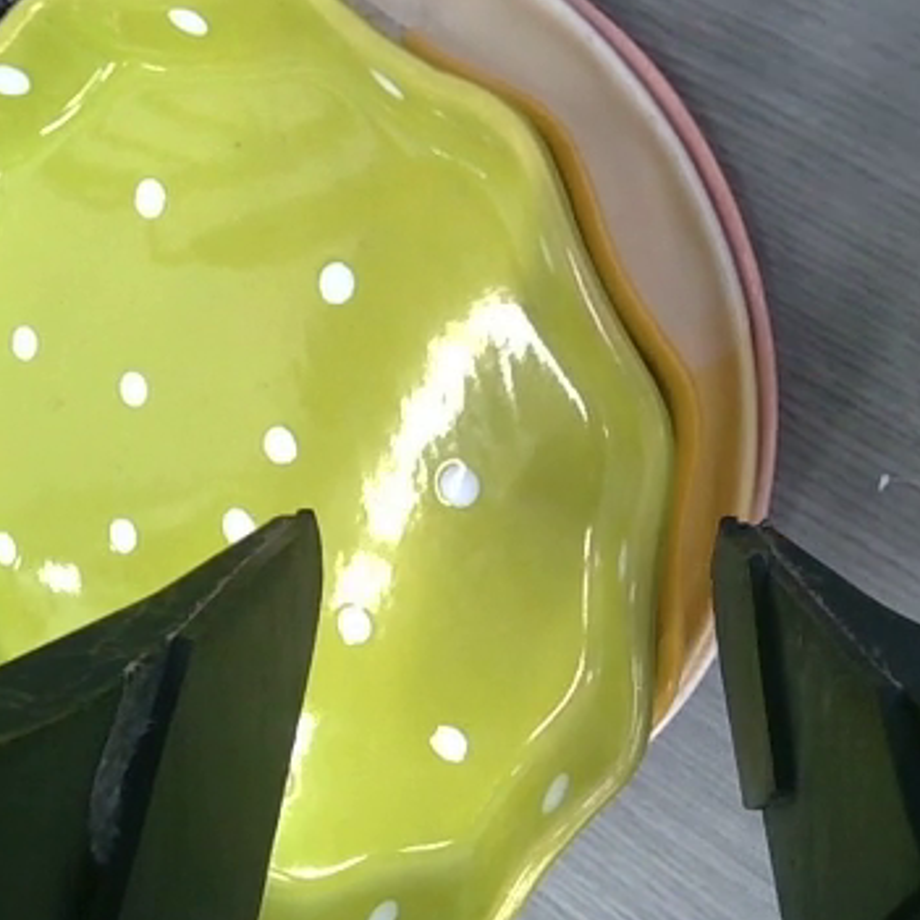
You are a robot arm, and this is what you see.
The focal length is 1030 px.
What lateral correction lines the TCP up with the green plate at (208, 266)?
left 6.1 centimetres
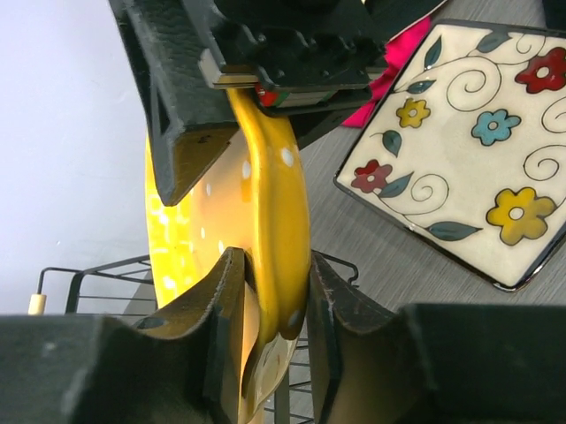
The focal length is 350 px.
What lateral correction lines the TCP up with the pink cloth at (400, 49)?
right 14.7 centimetres
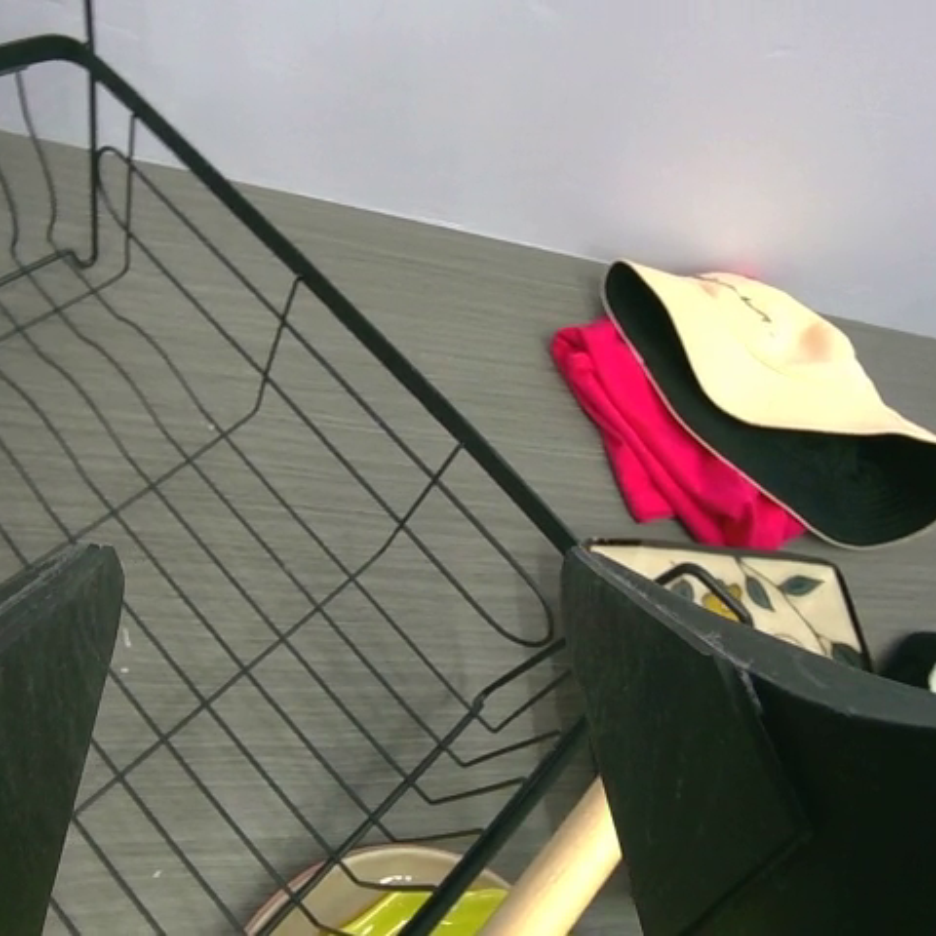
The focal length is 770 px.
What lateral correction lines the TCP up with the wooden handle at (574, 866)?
right 6.6 centimetres
